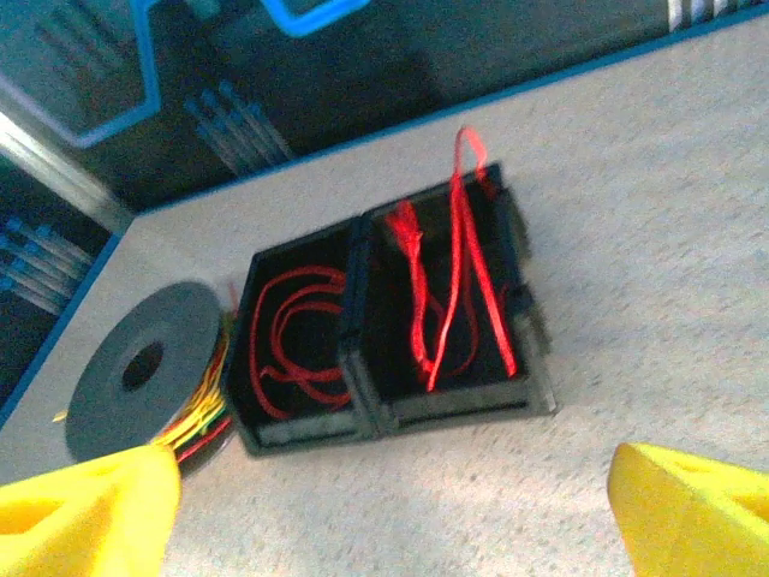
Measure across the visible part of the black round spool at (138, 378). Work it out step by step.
Real span ≈ 19.3 cm
Opposite edges: (75, 458), (210, 289)
Span in the image = sqrt((210 - 75)^2 + (458 - 289)^2) = 216 px
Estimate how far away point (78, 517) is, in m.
0.07
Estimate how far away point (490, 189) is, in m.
0.35
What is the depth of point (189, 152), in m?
0.75
